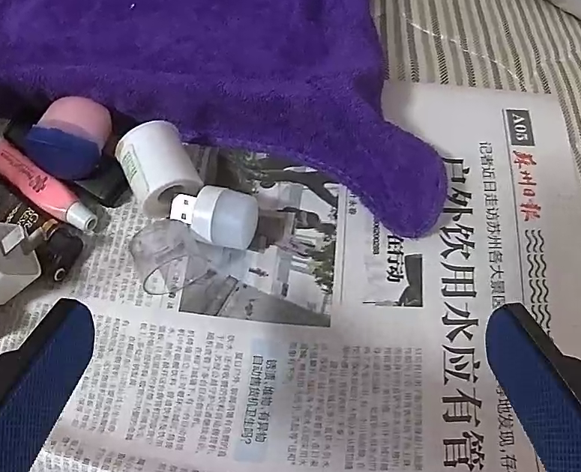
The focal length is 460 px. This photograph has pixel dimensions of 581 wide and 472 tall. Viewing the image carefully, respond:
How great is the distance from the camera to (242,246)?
0.182 metres

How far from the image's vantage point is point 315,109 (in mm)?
175

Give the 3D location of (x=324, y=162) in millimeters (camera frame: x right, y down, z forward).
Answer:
(15, -32, 196)

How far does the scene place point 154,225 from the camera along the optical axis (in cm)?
19.0

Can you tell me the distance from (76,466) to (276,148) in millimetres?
159

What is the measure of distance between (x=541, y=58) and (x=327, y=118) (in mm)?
158

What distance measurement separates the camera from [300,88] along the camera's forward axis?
0.174 metres

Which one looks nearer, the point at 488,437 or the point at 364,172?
the point at 488,437

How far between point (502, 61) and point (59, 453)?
0.957ft

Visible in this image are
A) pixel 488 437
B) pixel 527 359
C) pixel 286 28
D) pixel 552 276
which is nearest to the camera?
pixel 527 359

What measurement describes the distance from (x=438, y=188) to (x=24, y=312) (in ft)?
0.603

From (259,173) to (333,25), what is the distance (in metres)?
0.087

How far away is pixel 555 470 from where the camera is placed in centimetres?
7.1

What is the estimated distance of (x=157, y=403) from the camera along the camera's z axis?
16.5 cm

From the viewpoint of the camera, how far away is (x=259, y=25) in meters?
0.234

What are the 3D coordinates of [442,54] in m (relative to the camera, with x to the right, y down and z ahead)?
(0.085, -0.099, 0.231)

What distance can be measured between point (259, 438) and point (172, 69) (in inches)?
7.14

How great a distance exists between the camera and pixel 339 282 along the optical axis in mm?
184

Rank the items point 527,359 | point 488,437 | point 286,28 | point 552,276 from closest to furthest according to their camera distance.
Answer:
point 527,359 → point 488,437 → point 552,276 → point 286,28

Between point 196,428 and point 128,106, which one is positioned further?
point 128,106

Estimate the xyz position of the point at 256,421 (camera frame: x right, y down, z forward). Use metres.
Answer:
(-0.012, 0.069, 0.161)

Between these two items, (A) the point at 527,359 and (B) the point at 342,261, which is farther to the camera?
(B) the point at 342,261

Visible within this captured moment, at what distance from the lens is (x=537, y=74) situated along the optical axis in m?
0.227
